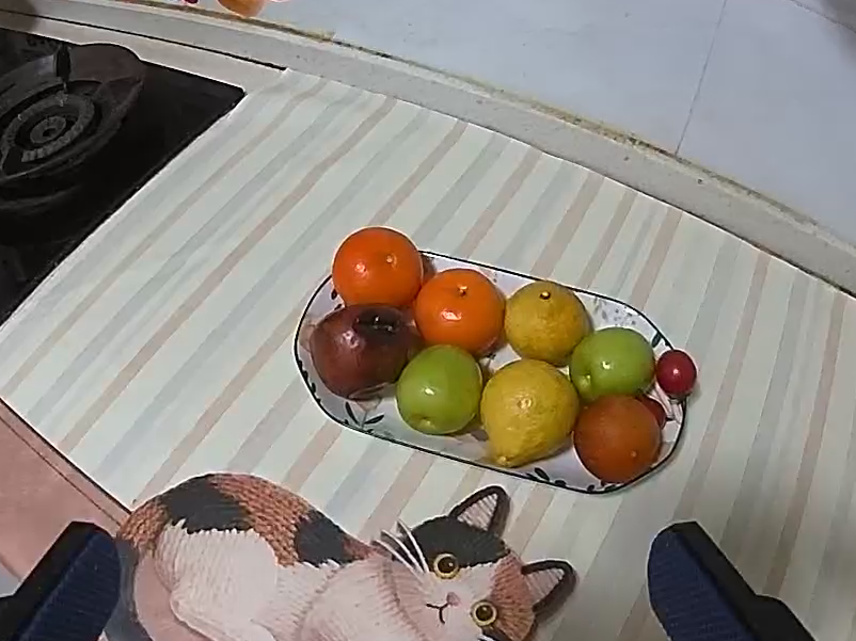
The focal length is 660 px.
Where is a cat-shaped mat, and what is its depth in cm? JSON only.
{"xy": [345, 583], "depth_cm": 38.7}
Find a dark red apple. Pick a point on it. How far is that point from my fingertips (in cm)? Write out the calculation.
Where the fingertips would meet: pixel (379, 507), depth ≈ 13.1 cm
Dark red apple: pixel (363, 349), depth ≈ 40.8 cm
Forward = object depth - fingertip depth = 40.8 - 13.1 = 27.7 cm
Right of the fingertips ≈ -1.1 cm
Down from the fingertips ≈ -2.7 cm
Straight-line distance = sqrt(forward^2 + right^2 + down^2) = sqrt(27.7^2 + (-1.1)^2 + (-2.7)^2) = 27.9 cm
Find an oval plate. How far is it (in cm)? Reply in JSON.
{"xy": [590, 484], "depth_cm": 39.1}
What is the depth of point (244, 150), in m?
0.616
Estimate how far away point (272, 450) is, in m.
0.441
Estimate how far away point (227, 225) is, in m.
0.561
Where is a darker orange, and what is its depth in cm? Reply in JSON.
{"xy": [617, 436], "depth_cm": 36.7}
